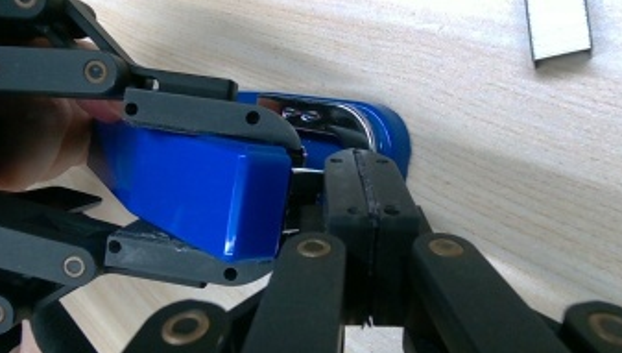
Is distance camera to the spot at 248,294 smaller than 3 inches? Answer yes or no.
no

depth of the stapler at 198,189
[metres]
0.086 metres

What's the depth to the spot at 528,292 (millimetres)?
102 millimetres

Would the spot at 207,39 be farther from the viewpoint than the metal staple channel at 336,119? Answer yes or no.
yes

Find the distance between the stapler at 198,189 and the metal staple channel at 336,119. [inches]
1.8 inches

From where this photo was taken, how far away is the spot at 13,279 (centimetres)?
10.2 centimetres

